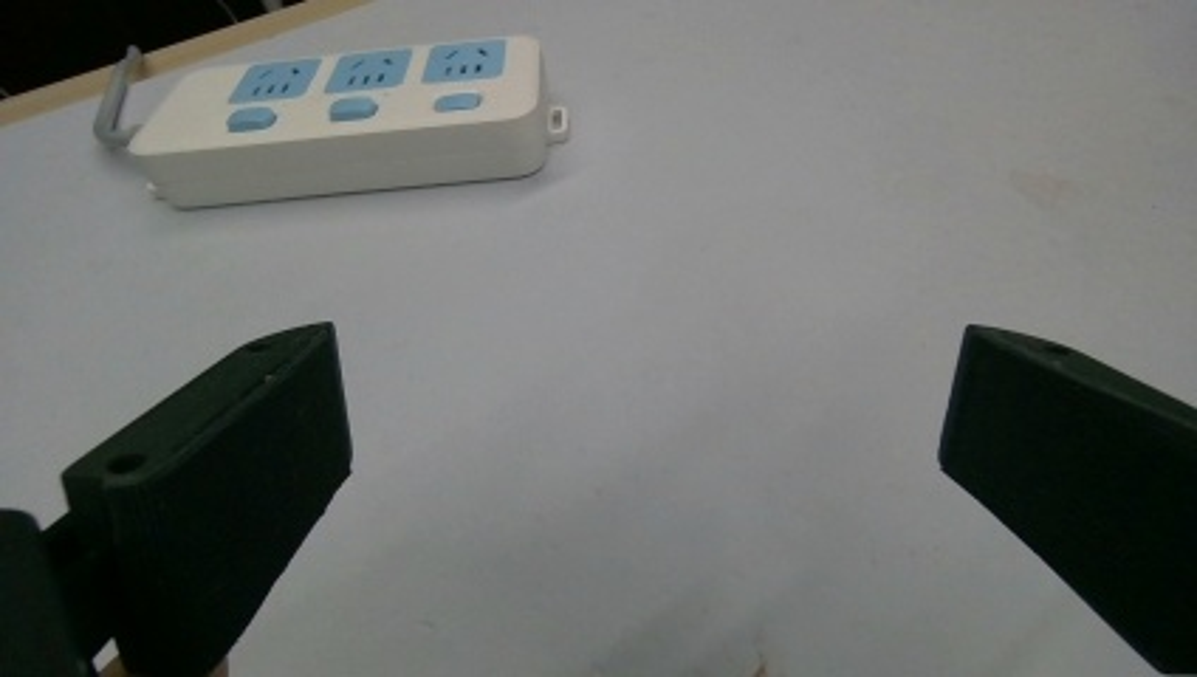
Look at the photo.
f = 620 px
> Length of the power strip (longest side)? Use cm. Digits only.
16.7
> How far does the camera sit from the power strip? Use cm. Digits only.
23.7
